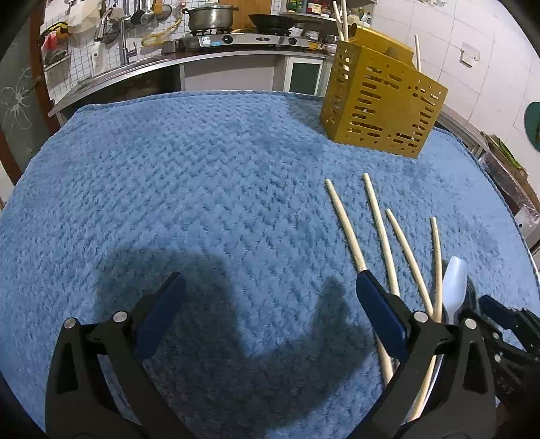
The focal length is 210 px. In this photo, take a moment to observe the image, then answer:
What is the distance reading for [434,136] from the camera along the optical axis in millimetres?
355

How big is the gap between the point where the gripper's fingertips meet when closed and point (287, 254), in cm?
1.7

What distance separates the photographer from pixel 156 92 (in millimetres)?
744

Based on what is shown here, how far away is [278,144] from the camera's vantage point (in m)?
0.220

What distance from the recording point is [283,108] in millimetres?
291

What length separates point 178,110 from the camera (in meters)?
0.264

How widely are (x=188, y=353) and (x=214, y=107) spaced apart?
0.305m

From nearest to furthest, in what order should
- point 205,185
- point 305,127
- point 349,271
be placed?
1. point 349,271
2. point 205,185
3. point 305,127

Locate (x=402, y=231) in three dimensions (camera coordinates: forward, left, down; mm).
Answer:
(162, -121, 15)

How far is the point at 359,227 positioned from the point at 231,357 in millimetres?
134

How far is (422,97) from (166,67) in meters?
0.980

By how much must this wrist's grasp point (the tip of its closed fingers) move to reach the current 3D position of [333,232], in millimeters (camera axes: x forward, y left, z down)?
(23, -49, -22)

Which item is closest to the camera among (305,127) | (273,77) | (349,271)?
(349,271)

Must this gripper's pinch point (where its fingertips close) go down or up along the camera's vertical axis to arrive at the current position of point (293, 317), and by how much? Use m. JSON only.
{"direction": "down", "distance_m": 0.025}

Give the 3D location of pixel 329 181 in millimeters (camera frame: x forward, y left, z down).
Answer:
(186, -55, -32)

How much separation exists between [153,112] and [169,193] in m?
0.199

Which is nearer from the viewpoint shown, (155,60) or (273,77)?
(155,60)

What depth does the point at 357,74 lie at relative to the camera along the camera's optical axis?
0.172m

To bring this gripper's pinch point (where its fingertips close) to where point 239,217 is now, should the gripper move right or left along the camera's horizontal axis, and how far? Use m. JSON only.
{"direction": "left", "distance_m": 0.022}

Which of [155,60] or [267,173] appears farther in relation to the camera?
[155,60]

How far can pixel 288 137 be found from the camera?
0.769 ft

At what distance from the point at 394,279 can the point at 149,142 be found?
281 millimetres

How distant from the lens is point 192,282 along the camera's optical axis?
119mm

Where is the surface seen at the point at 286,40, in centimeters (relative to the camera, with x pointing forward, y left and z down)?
(88.0, -9.8, -100.6)

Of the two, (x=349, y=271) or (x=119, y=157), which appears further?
(x=119, y=157)

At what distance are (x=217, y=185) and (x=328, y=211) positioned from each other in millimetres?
96

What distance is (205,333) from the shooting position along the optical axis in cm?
10.1
